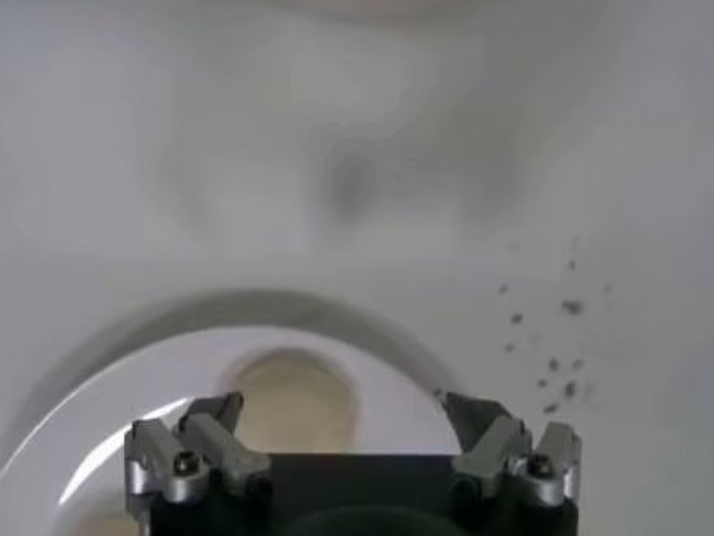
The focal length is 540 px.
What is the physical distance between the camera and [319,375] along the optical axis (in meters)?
0.32

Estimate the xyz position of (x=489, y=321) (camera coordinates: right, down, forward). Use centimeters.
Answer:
(8.5, 3.4, 35.1)

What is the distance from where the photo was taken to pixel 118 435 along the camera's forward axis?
29.3cm

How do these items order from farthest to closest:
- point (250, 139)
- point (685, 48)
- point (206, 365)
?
point (685, 48) → point (250, 139) → point (206, 365)

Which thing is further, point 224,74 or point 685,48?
point 685,48

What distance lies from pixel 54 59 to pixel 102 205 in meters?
0.10

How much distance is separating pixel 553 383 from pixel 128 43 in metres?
0.35

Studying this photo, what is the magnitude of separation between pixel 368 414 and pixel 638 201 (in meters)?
0.23

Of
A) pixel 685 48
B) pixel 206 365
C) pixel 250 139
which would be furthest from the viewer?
pixel 685 48

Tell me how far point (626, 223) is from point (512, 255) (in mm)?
85

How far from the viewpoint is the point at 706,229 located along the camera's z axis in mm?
383

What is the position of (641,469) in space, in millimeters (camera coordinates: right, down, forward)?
(184, 131, 358)

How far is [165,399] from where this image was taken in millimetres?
299

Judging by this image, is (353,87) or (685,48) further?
(685,48)

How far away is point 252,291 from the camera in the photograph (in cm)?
32.9

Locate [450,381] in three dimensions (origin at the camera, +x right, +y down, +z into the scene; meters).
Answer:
(0.058, 0.072, 0.342)

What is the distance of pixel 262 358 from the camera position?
309 mm

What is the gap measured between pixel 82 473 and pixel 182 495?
193 millimetres

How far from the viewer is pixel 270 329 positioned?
0.31 m

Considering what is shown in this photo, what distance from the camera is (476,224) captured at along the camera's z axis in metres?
0.36

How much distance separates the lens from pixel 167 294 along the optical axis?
12.60 inches

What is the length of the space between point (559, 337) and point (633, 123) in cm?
15.8
